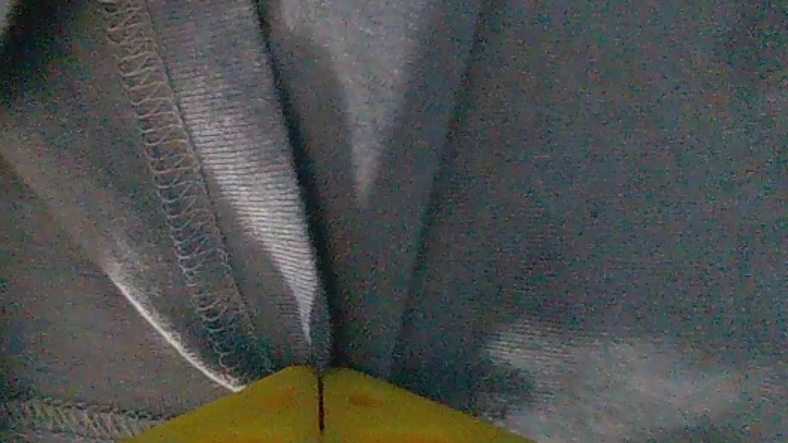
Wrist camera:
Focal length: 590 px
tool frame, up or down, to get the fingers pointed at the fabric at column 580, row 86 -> Up
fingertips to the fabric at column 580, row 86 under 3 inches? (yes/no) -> Yes
